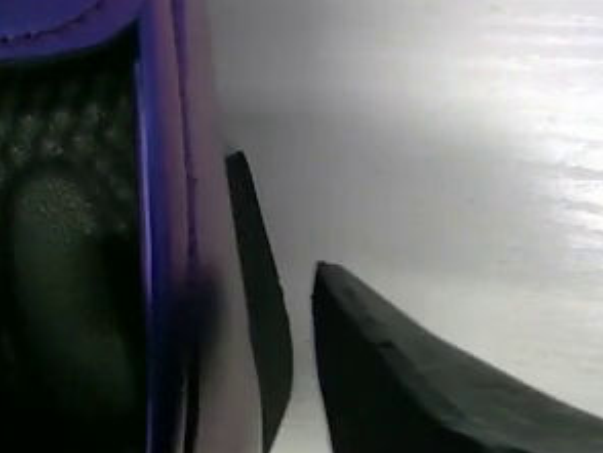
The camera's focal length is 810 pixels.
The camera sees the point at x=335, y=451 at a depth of 13.2cm.
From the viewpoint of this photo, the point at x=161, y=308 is 11.3cm away.
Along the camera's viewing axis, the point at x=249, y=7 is 18.2cm out.
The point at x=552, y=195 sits 18.8cm from the camera.
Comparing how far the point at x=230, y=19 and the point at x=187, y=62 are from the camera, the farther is the point at x=230, y=19.
